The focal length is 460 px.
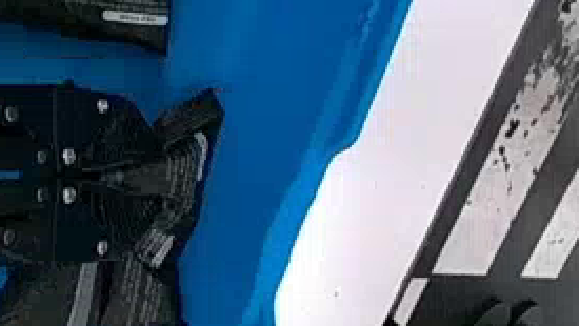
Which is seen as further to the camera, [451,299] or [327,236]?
[451,299]

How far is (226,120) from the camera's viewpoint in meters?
0.21

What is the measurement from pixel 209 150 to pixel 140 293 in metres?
0.07

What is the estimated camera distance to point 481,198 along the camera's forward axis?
176.2 centimetres

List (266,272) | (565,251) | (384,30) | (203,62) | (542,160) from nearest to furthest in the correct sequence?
(384,30) → (266,272) → (203,62) → (542,160) → (565,251)

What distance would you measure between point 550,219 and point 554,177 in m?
0.26

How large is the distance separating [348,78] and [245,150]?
5.8cm

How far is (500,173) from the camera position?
5.777 feet

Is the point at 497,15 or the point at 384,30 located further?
the point at 497,15

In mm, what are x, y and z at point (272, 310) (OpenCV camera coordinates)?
(-7, 64, 196)

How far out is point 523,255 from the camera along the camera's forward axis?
212.9 centimetres

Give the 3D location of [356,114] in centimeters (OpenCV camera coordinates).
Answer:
(2.6, -1.8, 17.5)

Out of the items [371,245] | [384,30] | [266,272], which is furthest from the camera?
[371,245]

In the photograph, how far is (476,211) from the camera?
1780 millimetres

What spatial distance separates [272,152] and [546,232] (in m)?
2.37

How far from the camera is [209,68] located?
22.0 cm

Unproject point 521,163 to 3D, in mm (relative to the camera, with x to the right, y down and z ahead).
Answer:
(937, 1, 1812)

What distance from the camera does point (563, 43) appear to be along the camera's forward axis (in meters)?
1.65

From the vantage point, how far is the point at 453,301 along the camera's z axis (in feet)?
6.45

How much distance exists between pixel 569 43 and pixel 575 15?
0.321ft

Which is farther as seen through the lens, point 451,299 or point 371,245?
point 451,299

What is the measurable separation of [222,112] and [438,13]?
15.5 centimetres

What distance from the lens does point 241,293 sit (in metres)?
0.20
